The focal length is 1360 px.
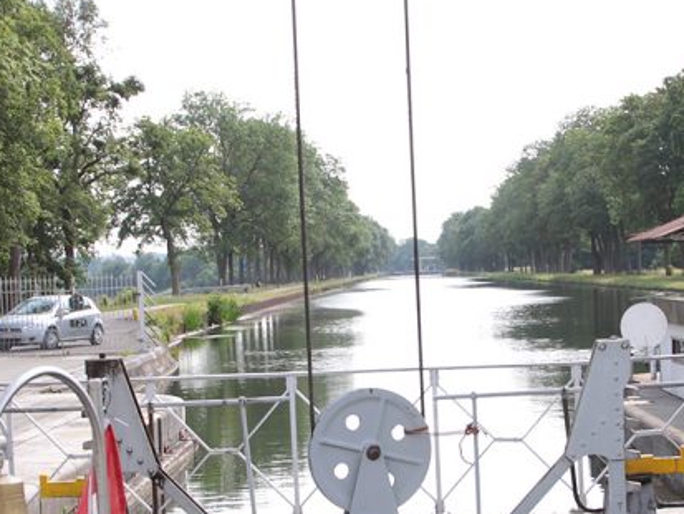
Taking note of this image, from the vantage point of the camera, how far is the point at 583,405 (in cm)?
845

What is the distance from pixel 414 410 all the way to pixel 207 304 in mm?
47977

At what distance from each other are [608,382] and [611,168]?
190ft

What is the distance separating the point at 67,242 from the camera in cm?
5387

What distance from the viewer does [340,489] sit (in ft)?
28.6

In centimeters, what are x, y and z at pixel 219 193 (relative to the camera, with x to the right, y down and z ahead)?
(-561, -290, 6332)

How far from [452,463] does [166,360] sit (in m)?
18.1

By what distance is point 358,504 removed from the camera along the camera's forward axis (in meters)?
8.70

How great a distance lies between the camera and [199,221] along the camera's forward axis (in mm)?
62967

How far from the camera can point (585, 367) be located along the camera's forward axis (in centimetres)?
995

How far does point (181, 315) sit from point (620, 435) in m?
41.1

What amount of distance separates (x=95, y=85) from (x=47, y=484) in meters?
48.7

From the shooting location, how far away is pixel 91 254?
192 ft

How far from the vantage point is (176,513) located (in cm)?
1772

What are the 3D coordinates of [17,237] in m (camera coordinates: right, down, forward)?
(-10.44, -0.58, 44.70)

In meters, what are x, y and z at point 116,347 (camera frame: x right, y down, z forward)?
(-6.10, 2.47, 37.29)

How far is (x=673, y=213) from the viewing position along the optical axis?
5956 centimetres
